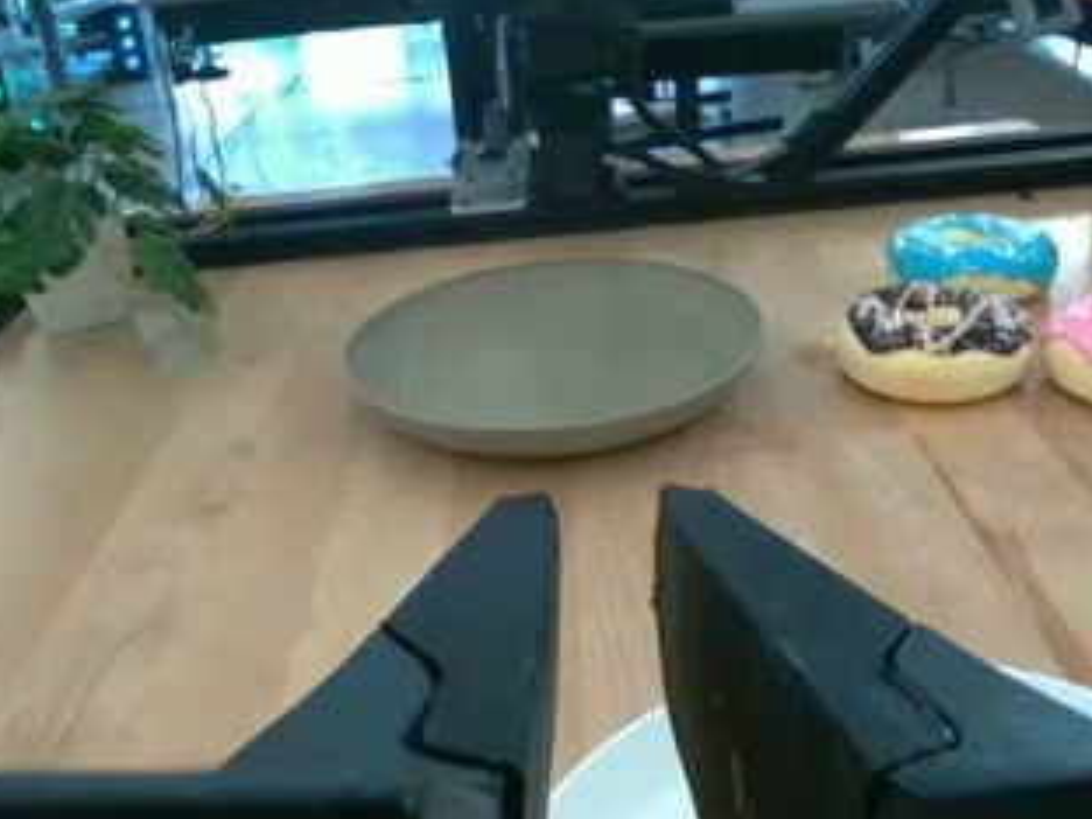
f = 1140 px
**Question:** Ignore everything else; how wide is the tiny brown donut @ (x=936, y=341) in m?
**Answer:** It's about 0.079 m across.

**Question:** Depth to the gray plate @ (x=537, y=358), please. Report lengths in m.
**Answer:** 0.560 m.

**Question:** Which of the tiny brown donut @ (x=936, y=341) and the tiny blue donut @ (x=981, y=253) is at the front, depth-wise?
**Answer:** The nearer one is the tiny brown donut.

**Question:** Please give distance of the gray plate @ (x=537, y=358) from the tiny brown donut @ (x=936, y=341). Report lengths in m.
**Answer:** Roughly 0.185 m in a straight line.

